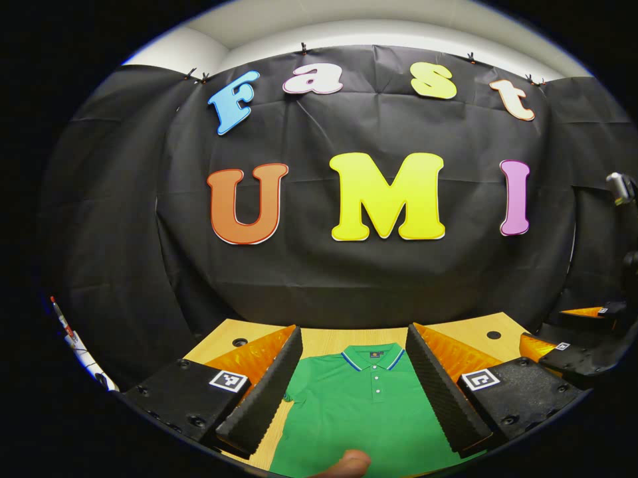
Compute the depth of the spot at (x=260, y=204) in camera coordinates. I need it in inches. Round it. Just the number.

26

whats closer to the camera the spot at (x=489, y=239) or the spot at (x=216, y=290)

spot at (x=489, y=239)

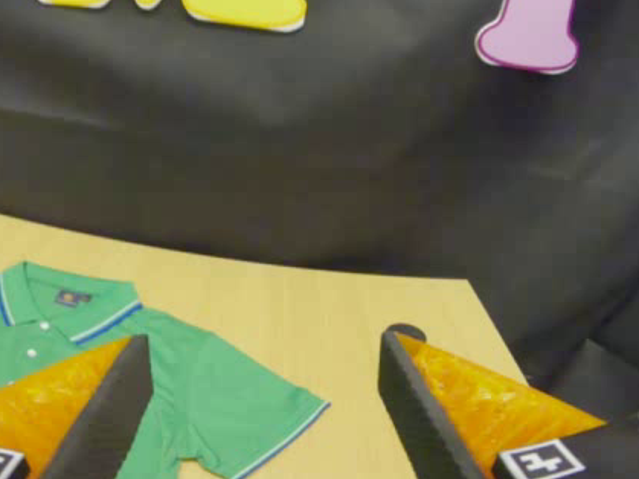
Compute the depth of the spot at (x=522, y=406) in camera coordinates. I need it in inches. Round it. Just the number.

4

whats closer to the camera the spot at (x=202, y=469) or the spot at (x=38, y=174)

spot at (x=202, y=469)

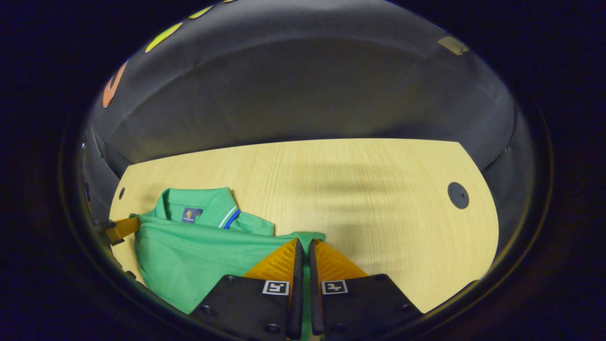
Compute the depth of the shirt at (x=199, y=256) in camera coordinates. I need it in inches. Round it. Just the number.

5

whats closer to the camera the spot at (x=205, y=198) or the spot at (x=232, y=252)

spot at (x=232, y=252)

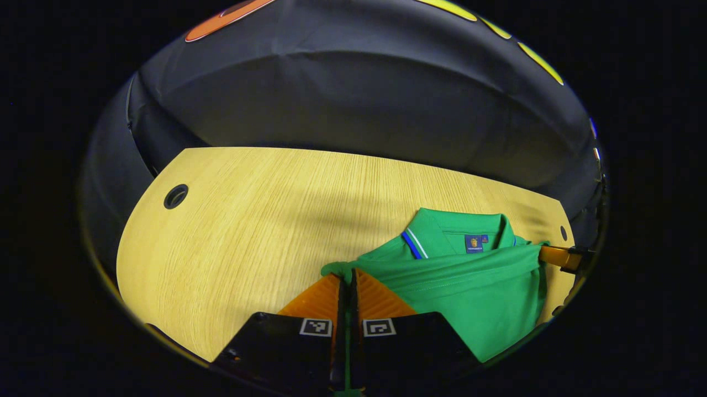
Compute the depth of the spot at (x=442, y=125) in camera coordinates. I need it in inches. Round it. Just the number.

8

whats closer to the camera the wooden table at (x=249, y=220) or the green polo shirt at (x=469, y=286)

green polo shirt

